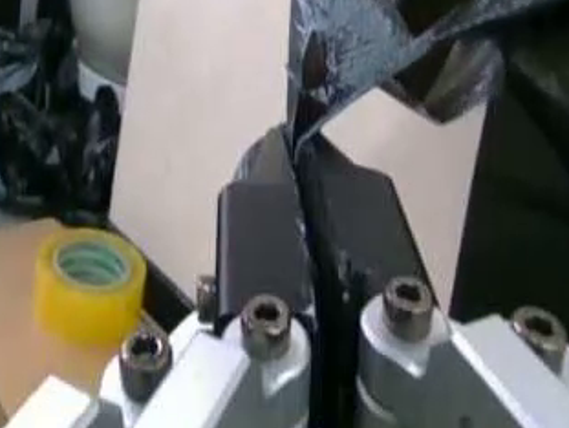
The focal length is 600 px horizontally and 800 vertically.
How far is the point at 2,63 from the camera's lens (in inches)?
40.52

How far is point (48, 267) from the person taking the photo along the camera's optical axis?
618 mm

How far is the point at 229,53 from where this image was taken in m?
0.667

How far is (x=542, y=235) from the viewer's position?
0.419 m

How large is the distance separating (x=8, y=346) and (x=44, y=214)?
330mm

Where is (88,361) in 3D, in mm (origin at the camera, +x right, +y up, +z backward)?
(-198, -111, -594)

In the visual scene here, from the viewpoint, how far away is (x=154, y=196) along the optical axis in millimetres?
769

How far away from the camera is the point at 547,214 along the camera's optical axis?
41.5cm

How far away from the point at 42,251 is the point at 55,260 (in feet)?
0.059

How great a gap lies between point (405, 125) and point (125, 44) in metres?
0.706

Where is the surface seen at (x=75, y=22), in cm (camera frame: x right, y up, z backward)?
(-41.3, 28.3, -112.8)

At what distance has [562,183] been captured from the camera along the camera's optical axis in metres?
0.406

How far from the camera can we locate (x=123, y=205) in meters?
0.814

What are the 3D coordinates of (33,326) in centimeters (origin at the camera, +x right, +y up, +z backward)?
(-26.1, -8.7, -60.6)

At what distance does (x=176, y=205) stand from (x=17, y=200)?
0.290 m

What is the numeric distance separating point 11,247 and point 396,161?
460 mm

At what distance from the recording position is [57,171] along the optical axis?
92.0cm
